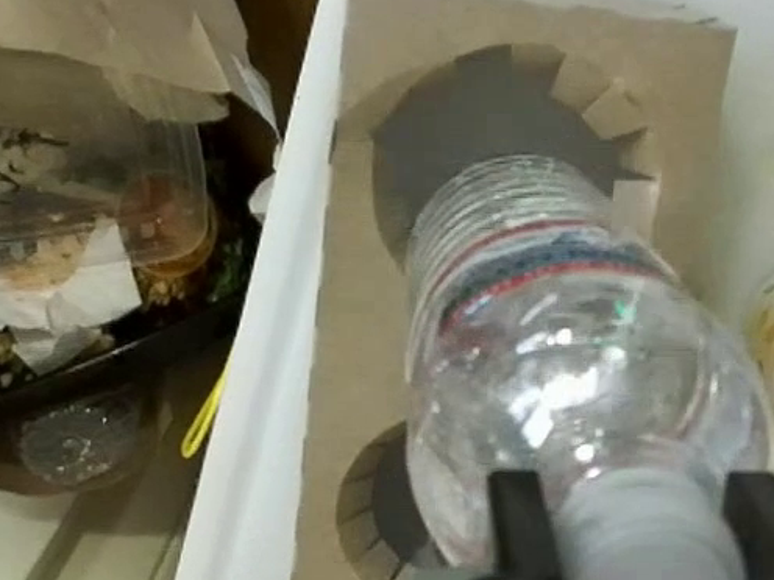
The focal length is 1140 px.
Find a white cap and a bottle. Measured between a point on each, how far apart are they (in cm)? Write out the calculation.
White cap: at (651, 555), depth ~ 15.6 cm
Bottle: at (581, 381), depth ~ 19.2 cm
Offset across the image ~ 2.6 cm
Depth offset = 19.2 - 15.6 = 3.6 cm
Straight-line distance = sqrt(offset across the image**2 + depth offset**2) = sqrt(2.6**2 + 3.6**2) = 4.4 cm
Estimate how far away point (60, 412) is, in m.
0.643
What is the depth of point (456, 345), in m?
0.215
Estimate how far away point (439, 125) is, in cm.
32.5
